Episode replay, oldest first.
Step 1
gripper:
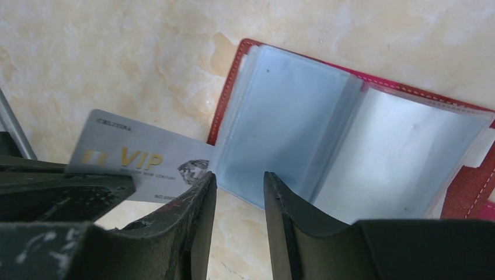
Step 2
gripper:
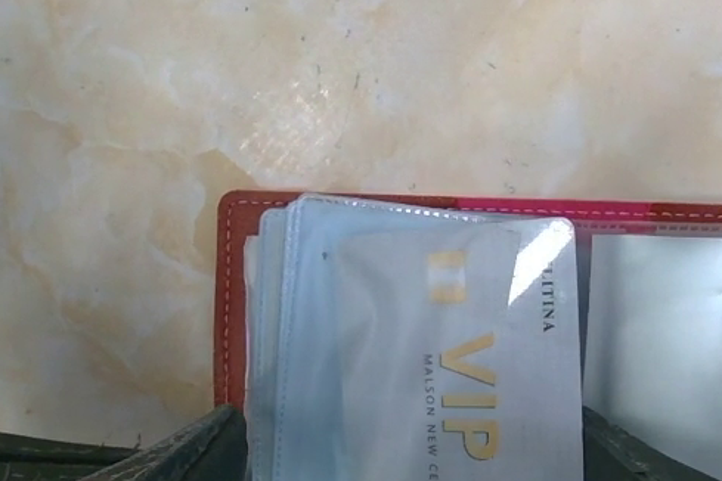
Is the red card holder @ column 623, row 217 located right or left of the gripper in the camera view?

right

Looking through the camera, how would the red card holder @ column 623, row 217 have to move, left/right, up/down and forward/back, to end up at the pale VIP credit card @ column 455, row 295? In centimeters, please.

3.9 left, 1.9 down and 1.1 back

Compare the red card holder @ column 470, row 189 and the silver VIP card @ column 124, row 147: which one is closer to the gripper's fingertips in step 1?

silver VIP card

